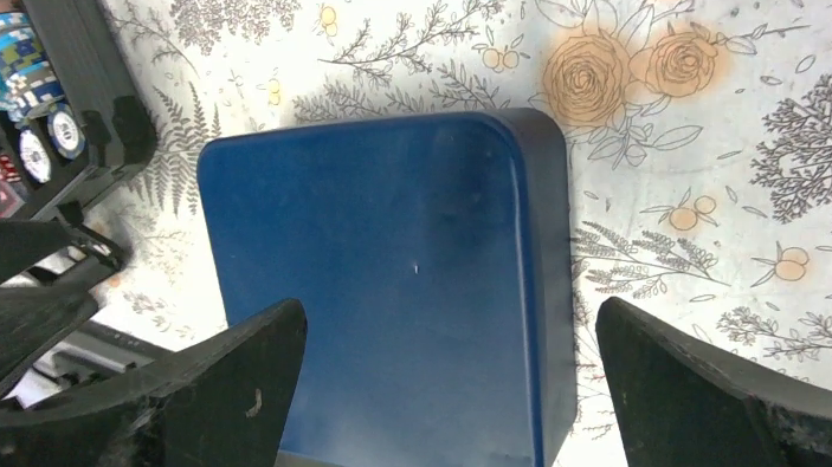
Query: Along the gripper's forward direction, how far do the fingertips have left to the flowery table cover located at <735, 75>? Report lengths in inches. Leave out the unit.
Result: 4.1
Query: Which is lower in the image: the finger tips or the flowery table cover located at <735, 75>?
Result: The finger tips
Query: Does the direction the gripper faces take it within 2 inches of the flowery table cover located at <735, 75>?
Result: Nope
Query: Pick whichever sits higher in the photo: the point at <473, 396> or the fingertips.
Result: The fingertips
